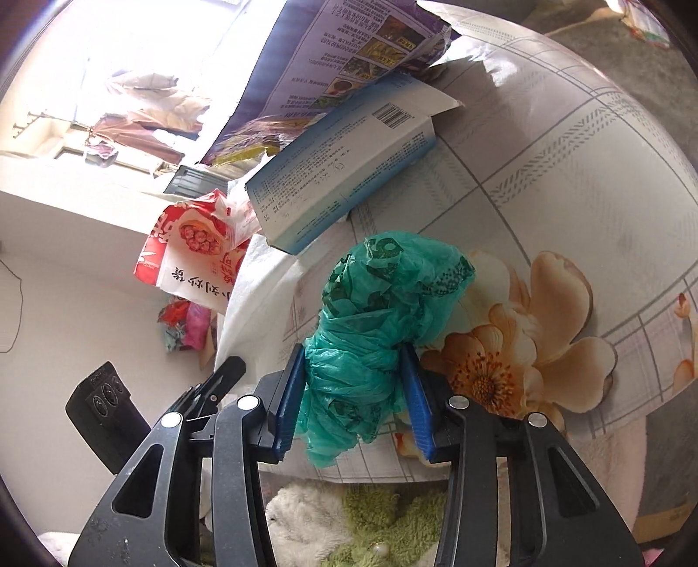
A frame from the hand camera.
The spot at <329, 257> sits 20 centimeters from the camera.
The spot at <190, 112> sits 120 centimeters from the camera.
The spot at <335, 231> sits 21 centimeters from the camera.
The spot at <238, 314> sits 24 centimeters from the camera.
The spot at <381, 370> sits 10 centimeters from the camera.
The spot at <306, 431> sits 10 centimeters from the camera.
